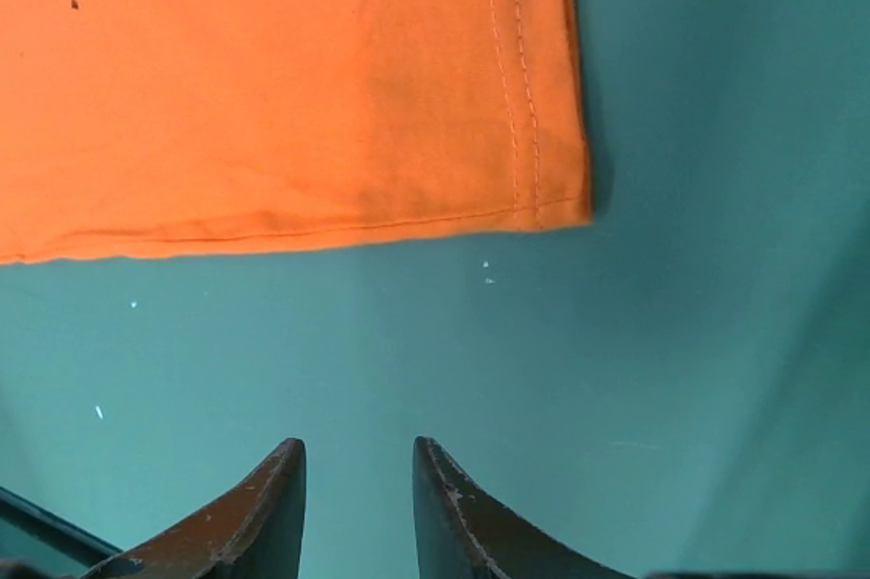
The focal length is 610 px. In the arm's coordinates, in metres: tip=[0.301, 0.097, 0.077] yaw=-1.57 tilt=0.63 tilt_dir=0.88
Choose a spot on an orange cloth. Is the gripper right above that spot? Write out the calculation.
Orange cloth: at (90, 123)
Where the gripper would land: (456, 348)
Error right in the image ≈ -0.154 m
Error up in the image ≈ 0.061 m
Image right, in the arm's axes = (cos(yaw), sin(yaw)) = (cos(-1.57), sin(-1.57)) = (0.001, -1.000)
Image up, in the arm's axes = (-sin(yaw), cos(yaw)) = (1.000, 0.001)
Move = error right · image right + error up · image up = -0.154 · (0.001, -1.000) + 0.061 · (1.000, 0.001) = (0.061, 0.154) m
Goal = tip + move = (0.301, 0.097) + (0.061, 0.154) = (0.362, 0.251) m
Distance to move = √(0.061² + 0.154²) = 0.166 m
Lined up (within 0.02 m)? 0.166 ≥ 0.02, so no
